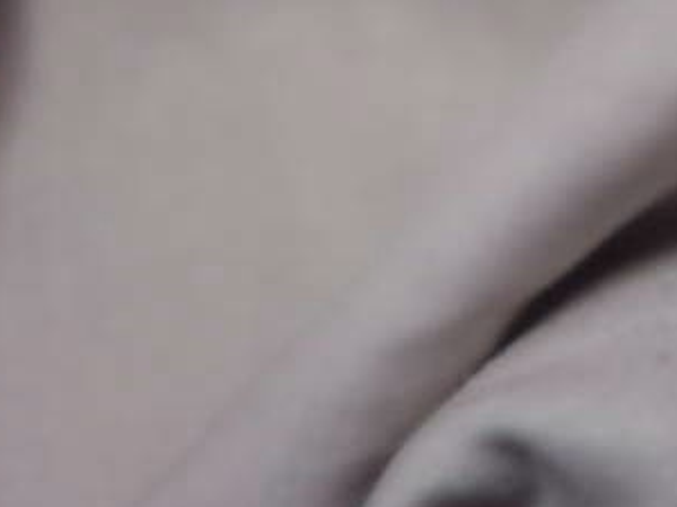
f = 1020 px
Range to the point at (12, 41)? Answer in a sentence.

The point at (12, 41) sits about 7.1 in away.

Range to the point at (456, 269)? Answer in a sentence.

The point at (456, 269) sits about 4.3 in away.

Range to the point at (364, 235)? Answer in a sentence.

The point at (364, 235) sits about 5.4 in away.

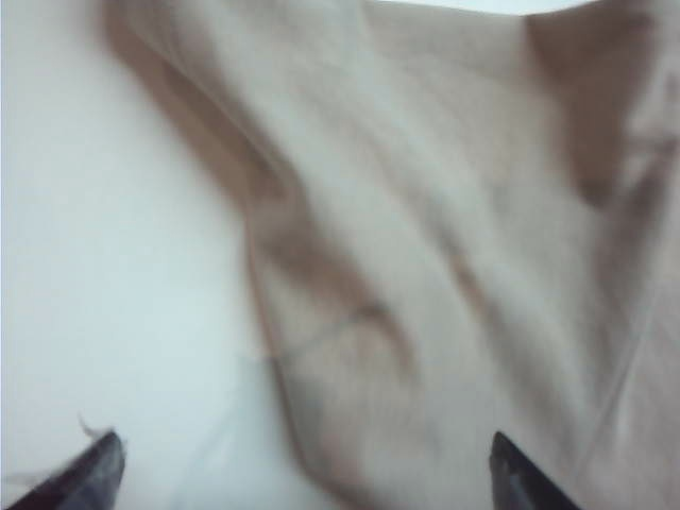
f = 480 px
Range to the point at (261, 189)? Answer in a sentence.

The point at (261, 189) sits about 6.4 in away.

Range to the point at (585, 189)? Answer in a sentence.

The point at (585, 189) sits about 7.8 in away.

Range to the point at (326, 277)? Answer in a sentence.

The point at (326, 277) sits about 6.5 in away.

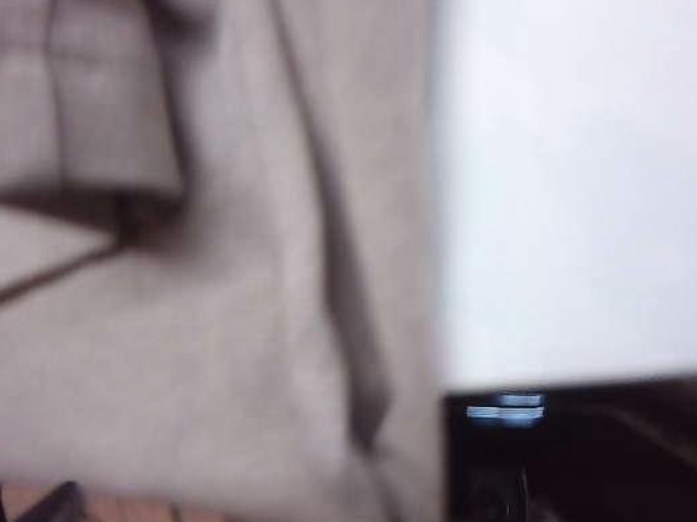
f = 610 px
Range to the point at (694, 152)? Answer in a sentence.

The point at (694, 152) sits about 3.2 in away.

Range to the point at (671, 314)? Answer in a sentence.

The point at (671, 314) sits about 3.4 in away.

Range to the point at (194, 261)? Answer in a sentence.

The point at (194, 261) sits about 5.1 in away.

